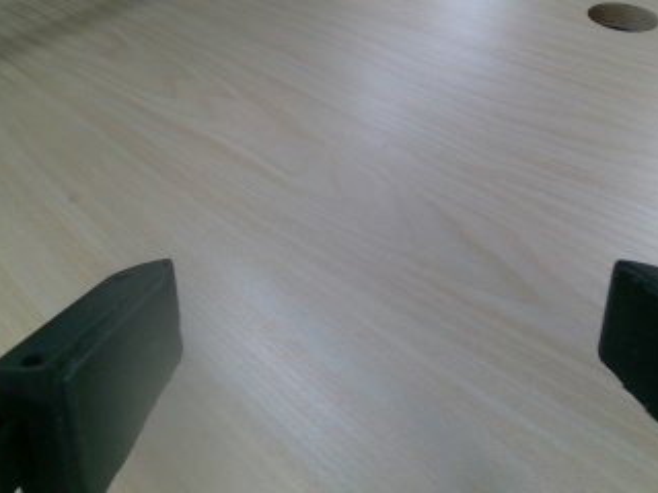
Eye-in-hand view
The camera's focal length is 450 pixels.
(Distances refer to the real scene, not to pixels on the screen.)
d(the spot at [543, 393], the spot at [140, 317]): 13 centimetres.
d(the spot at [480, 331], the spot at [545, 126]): 14 centimetres.
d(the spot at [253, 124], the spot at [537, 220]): 16 centimetres.
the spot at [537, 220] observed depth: 20 centimetres.
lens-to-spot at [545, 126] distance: 24 centimetres.
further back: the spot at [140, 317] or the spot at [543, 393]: The spot at [543, 393].
